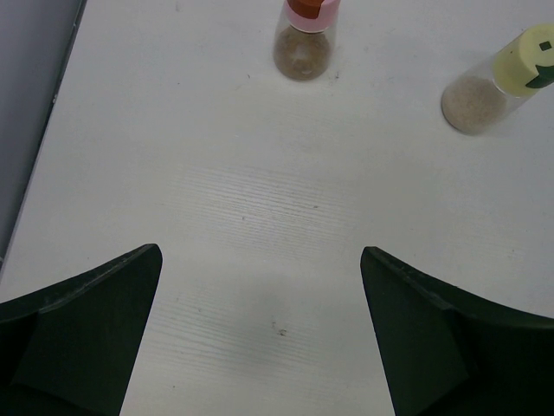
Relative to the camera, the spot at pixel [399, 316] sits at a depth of 10.6 cm.
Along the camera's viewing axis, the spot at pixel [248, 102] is 35.9 cm out.
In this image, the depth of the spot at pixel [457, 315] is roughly 7.3 cm.
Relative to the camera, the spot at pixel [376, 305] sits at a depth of 12.7 cm.
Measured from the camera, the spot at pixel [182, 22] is 36.8 cm away.
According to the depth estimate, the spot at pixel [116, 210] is 34.2 cm from the camera.
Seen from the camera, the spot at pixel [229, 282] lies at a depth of 33.6 cm.
